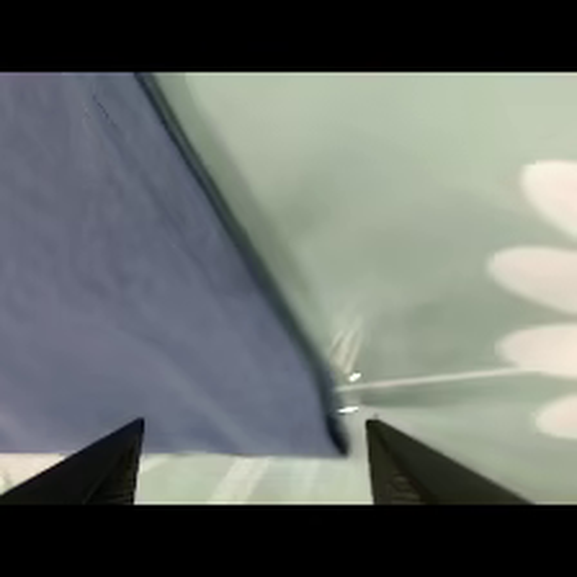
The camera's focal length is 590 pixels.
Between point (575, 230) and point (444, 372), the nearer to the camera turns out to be point (575, 230).
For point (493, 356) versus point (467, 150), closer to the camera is point (467, 150).
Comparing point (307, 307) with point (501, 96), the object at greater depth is point (307, 307).
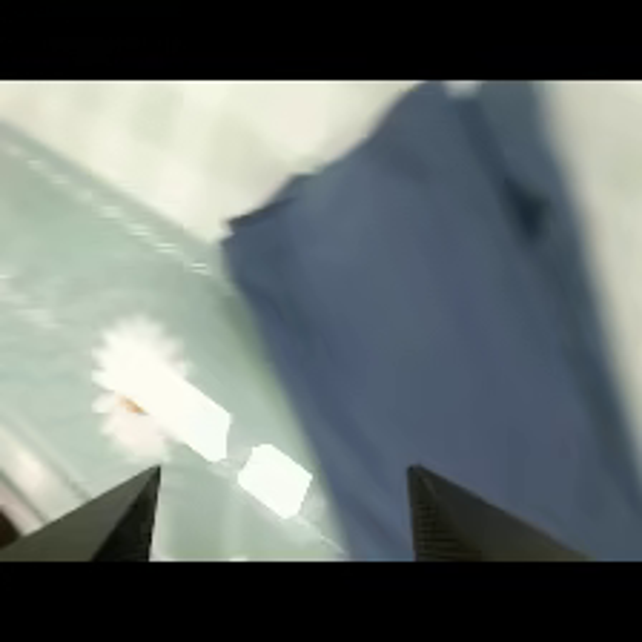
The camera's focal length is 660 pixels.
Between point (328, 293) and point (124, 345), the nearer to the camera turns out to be point (328, 293).
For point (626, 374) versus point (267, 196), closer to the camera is point (626, 374).
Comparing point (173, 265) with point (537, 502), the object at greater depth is point (173, 265).
